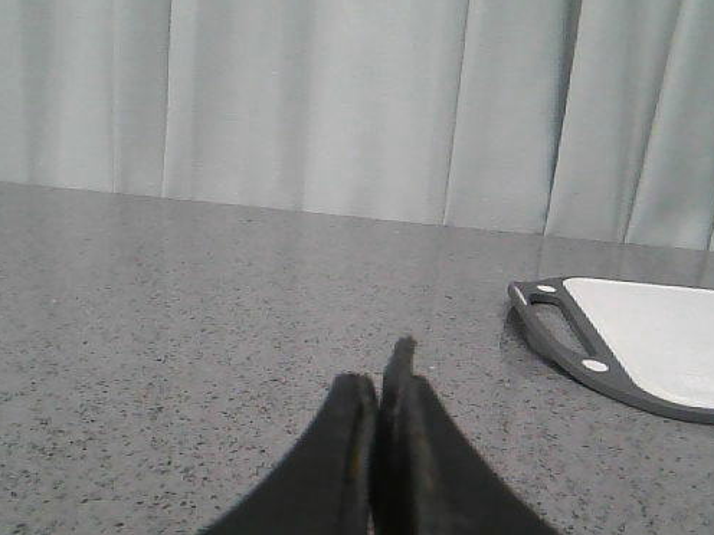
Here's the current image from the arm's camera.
Question: the depth at the surface at (150,351), in inches? Just the number.
Answer: 16.3

Question: If I'm looking through this camera, how far away is the surface at (353,482), in inches? Just the number.
Answer: 3.4

Question: Give me the depth of the surface at (432,453). (in inches) Just the number.
Answer: 3.6

Question: Please determine how far apart the surface at (432,453) and the surface at (353,482) are. (in inches) Just the number.
Answer: 0.5

Question: Could you work out the distance between the surface at (664,311) and the surface at (150,351), in inches? Just the number.
Answer: 15.1

